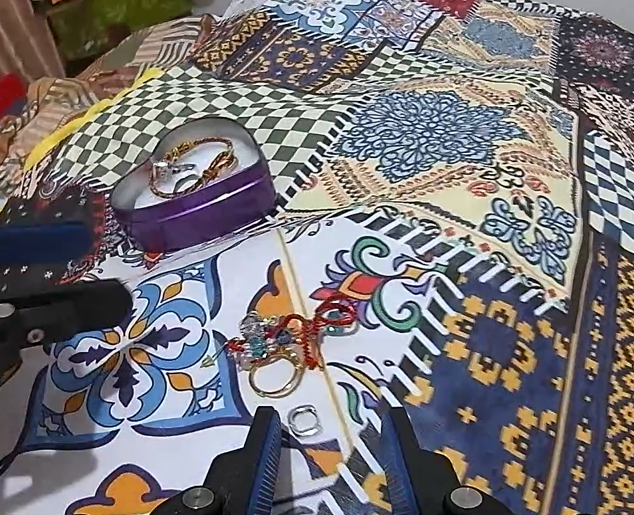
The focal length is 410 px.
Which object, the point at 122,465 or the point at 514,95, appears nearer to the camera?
the point at 122,465

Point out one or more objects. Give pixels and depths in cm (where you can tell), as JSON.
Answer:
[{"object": "purple heart-shaped tin", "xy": [206, 206], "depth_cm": 21.8}, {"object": "small silver ring", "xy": [307, 419]}]

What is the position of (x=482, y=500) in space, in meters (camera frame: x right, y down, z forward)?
(0.035, 0.049, 0.069)

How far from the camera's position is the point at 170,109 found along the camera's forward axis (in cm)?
33.1

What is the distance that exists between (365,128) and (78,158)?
25.3cm

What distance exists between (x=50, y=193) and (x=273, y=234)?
0.820ft

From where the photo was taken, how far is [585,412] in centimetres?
12.9

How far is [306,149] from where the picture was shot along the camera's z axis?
10.74 inches

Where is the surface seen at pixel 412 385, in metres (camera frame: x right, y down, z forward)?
(0.032, 0.043, 0.131)

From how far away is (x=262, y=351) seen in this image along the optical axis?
144 mm

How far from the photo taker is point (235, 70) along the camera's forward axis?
41.7 centimetres

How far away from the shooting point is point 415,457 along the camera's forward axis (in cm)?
8.7

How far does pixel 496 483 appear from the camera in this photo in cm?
10.6

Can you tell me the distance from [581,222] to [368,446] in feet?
0.57

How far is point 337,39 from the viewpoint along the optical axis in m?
0.45

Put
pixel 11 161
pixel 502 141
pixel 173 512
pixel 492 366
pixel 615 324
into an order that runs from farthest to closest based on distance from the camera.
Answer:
pixel 11 161 → pixel 502 141 → pixel 615 324 → pixel 492 366 → pixel 173 512

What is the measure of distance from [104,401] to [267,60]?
40.8 cm

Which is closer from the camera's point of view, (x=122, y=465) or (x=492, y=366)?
(x=122, y=465)
